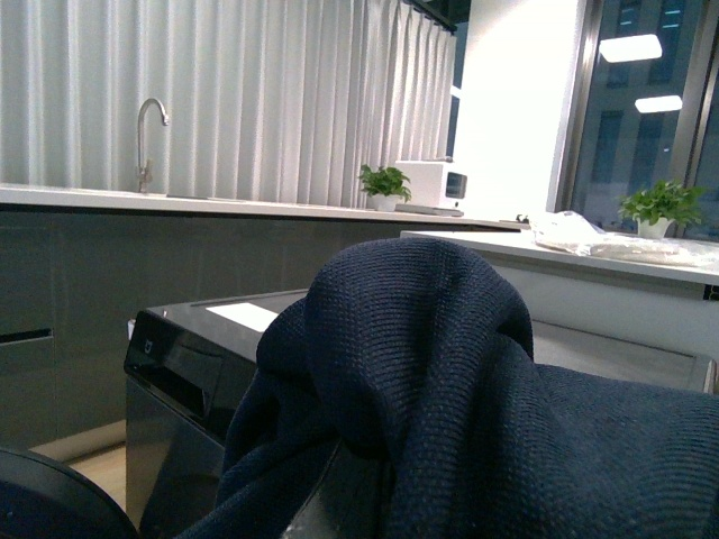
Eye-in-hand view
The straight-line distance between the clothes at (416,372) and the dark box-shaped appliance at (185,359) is 49.3 cm.
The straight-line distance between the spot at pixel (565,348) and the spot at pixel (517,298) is 55.9 cm.
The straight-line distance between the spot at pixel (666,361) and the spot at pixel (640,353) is 3.3 cm.
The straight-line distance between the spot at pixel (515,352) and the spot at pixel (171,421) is 53.6 cm.
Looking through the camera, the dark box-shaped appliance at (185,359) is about 50.8 cm away.
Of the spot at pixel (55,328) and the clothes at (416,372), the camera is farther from the spot at pixel (55,328).
